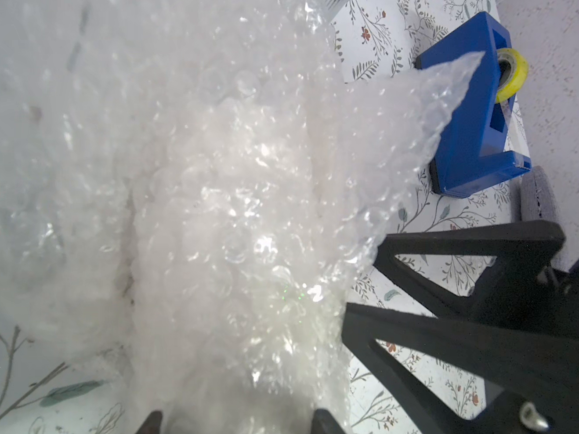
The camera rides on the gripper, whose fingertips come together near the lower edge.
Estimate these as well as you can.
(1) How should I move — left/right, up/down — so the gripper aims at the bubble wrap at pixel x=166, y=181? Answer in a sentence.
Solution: The move is 26 mm to the left and 67 mm up.
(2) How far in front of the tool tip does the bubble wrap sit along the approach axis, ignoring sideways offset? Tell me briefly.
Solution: About 29 mm.
